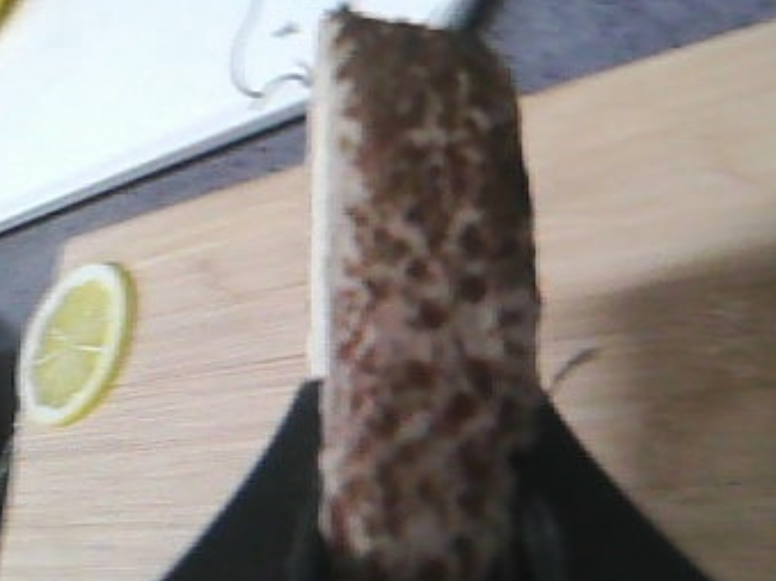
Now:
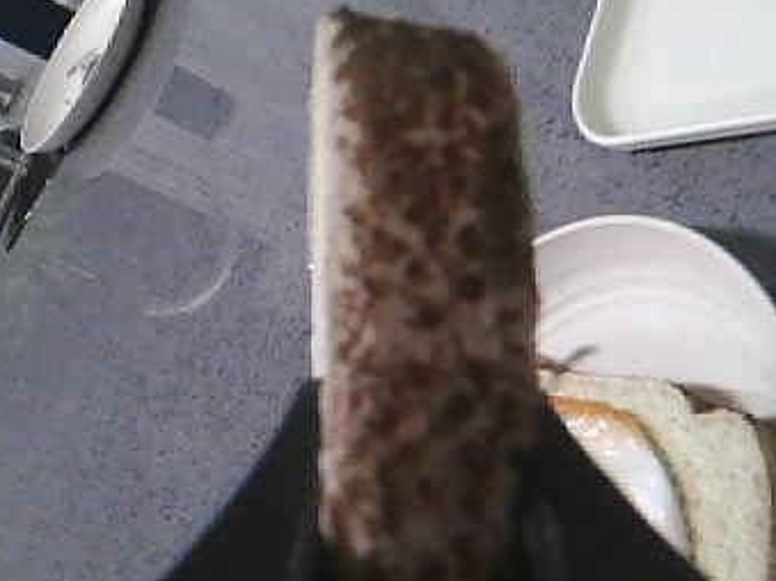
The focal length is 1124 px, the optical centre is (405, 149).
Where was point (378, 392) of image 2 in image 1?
moved
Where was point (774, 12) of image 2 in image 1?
[4, 150]
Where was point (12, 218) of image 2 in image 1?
out of view
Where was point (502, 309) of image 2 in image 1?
moved
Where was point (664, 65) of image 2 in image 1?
out of view
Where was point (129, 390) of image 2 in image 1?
out of view
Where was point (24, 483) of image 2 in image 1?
out of view
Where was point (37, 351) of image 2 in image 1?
out of view
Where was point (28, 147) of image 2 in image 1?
out of view
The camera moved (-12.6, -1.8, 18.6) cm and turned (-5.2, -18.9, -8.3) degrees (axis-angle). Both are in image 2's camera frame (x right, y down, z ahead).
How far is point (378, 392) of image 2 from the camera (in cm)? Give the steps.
In image 1: it moved, so can't triangulate
Depth by eye: about 8.8 cm
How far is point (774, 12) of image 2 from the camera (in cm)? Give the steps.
In image 1: (4, 150)
Lens distortion: small
With the camera's turn undone = (4, 150) rotated by (5.2, 18.9, 8.3) degrees = (400, 21)
Disparity in x = 400 - 774 = -374 px
Pixels from centre = 400 - 405 = -5 px
Depth = (focal length * move right - pixels from centre * move ahead) / disparity = (1124 * (-12.6) - (-5) * 18.6) / (-374) = (-14162.4 - (-93)) / (-374) = -14069.4 / (-374) = 37.6 cm
